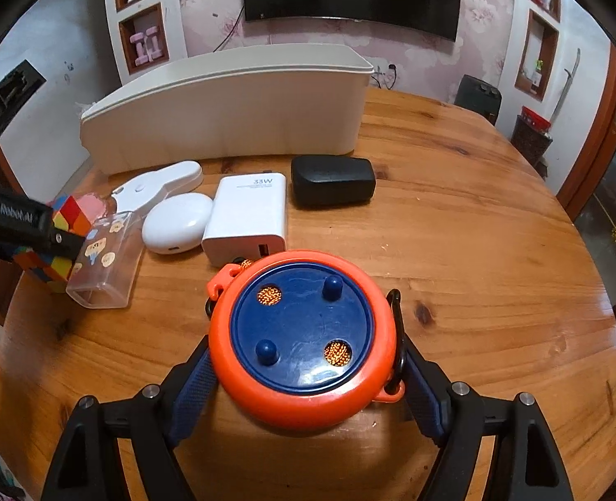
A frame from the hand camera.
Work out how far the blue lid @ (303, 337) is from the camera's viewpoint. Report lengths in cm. 8.4
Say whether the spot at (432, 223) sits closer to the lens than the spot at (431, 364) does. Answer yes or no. No
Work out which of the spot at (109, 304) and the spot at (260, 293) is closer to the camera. spot at (260, 293)
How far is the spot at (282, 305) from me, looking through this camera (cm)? 9.2
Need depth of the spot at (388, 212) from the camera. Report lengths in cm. 17.3
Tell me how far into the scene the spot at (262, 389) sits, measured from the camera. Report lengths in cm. 7.2
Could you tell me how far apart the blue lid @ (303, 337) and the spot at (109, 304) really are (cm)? 12.4
